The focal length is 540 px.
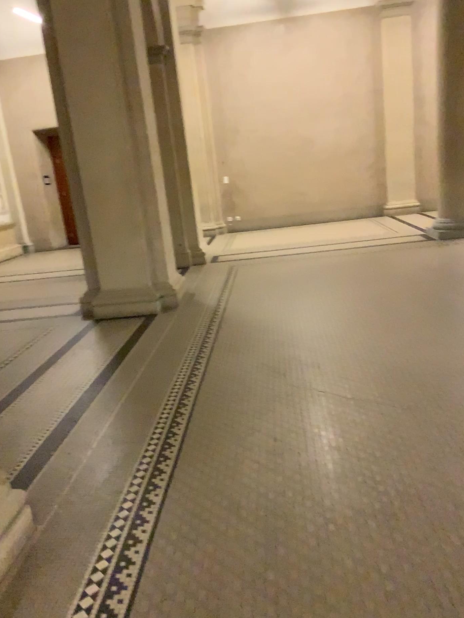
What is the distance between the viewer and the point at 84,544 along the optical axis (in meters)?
2.16

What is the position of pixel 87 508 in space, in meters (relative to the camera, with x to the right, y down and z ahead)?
(-0.64, 0.89, 2.38)

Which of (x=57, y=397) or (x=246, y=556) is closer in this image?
(x=246, y=556)

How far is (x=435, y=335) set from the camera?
407 cm

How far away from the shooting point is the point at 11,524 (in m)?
2.07

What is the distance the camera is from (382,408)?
3.02 metres

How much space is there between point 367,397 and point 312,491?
98cm

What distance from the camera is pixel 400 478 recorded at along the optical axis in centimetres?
236

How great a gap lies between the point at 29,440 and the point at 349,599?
203 centimetres

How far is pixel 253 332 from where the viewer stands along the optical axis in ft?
15.1

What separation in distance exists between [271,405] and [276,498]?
933 millimetres

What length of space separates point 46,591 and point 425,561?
1.34 meters

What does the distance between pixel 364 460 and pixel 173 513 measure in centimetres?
91

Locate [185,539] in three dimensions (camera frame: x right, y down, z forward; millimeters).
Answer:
(-183, 913, 2130)

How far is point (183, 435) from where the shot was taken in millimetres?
2972

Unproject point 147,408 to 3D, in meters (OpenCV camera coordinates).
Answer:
(-0.53, 0.62, 3.37)

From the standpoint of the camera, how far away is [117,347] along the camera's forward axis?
4.59m

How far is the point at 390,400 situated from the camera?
3.10 m

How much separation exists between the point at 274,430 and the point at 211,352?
1.42m
